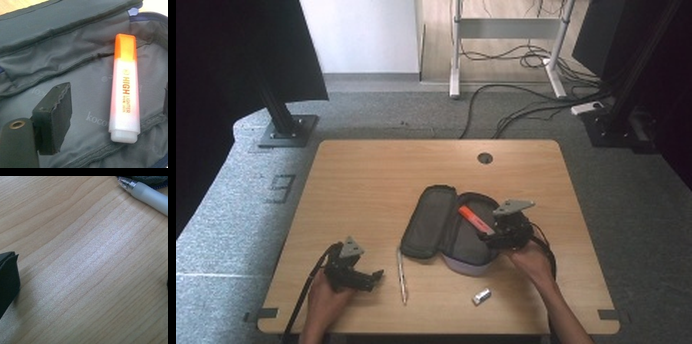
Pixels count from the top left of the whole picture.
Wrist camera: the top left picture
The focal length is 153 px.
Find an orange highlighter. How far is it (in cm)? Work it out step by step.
Location: (125, 94)
Edge pixels: (112, 88), (138, 88)
Apparent size = 138 − 112 = 26 px
Real size ≈ 2.4 cm
Distance from the camera = focal length × real size / apparent size = 153 × 2.4 / 26 = 14.1 cm
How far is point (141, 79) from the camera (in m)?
0.166
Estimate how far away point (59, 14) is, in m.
0.187
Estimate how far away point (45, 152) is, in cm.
7.0
